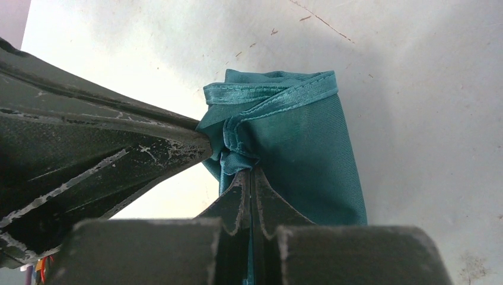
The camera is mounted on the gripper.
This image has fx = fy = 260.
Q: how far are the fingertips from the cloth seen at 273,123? 1.8 inches
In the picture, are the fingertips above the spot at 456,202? yes
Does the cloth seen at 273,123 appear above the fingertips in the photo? yes
